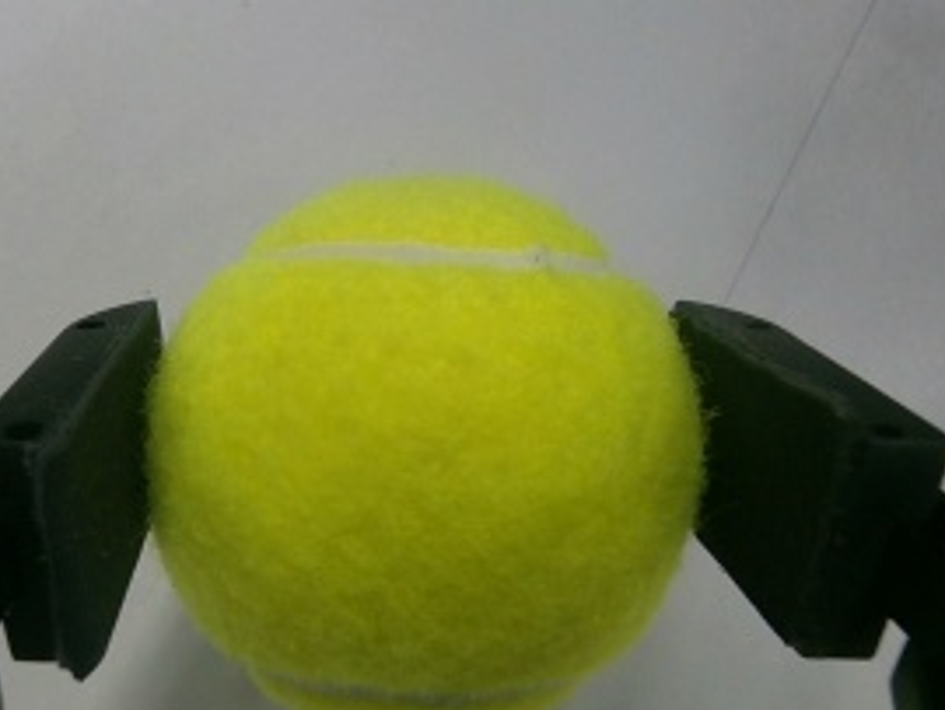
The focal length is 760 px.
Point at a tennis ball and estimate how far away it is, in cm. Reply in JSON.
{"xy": [428, 463], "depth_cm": 6.0}
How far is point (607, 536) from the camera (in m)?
0.066
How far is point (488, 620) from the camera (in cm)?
6.3
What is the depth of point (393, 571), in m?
0.062
